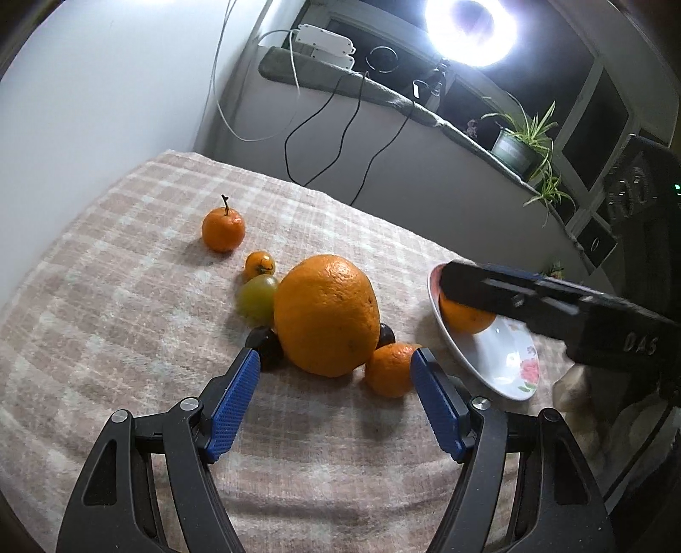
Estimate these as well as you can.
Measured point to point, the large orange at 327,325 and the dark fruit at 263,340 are 40 millimeters apart.
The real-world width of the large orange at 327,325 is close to 60 millimeters.
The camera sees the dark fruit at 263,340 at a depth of 142 millimeters.
